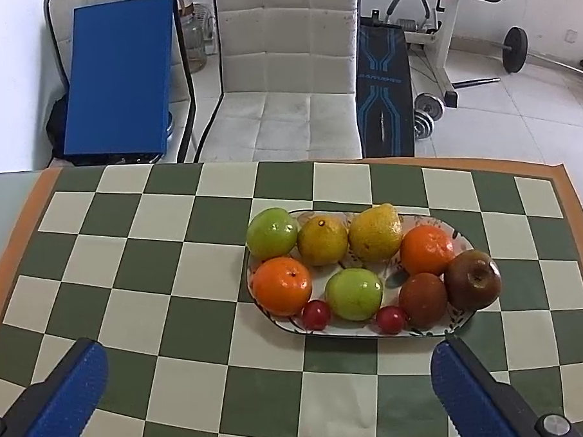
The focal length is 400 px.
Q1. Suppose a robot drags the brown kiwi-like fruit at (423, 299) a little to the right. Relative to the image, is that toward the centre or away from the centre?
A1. away from the centre

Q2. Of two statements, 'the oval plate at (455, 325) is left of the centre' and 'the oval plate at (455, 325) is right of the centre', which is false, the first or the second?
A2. the first

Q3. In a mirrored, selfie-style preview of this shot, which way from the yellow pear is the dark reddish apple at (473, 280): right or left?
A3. left

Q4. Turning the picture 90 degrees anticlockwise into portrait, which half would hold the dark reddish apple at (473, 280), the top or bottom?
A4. top

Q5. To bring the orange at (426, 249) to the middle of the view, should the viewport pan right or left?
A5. right

